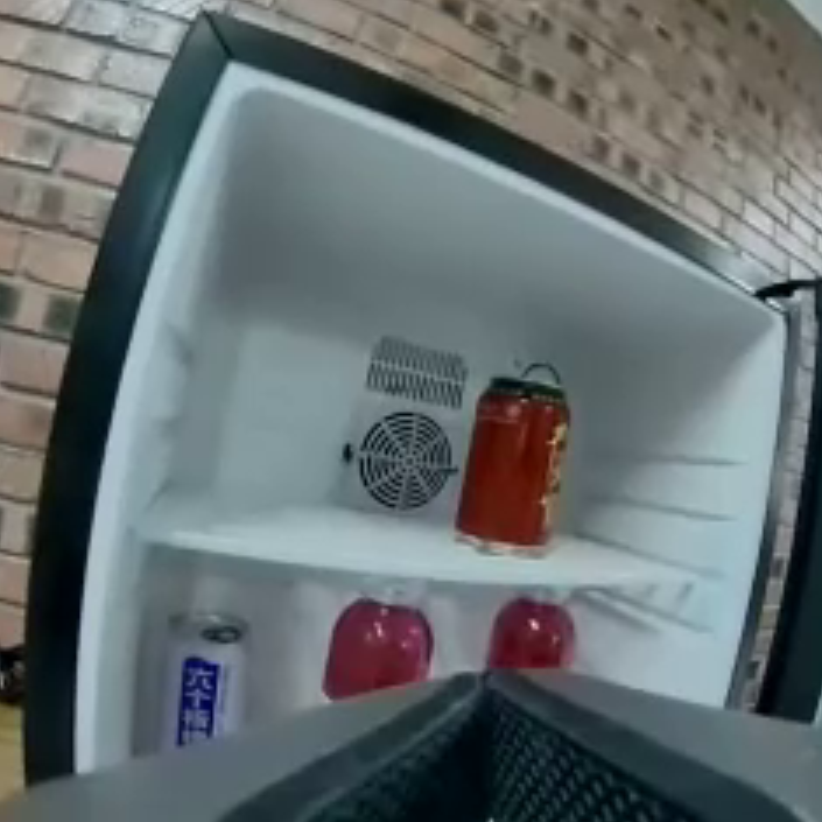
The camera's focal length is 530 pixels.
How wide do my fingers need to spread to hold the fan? A grasp on the fan requires a jaw opening of about 8.3 cm.
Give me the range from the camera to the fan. Along the camera's viewing axis, the fan is 43.9 cm out.
